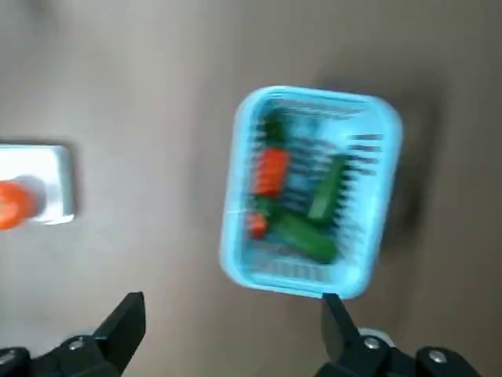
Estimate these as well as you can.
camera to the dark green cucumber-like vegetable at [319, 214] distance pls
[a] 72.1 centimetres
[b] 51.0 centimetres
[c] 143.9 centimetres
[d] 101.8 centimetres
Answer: b
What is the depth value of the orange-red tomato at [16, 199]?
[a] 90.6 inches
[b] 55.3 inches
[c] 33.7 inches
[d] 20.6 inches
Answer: d
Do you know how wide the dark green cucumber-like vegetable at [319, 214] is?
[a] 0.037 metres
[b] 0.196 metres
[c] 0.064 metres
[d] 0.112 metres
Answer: a
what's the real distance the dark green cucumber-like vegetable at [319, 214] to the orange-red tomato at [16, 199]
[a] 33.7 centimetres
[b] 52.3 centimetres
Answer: b
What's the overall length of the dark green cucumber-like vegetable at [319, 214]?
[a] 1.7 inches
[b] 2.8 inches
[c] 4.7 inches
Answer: c
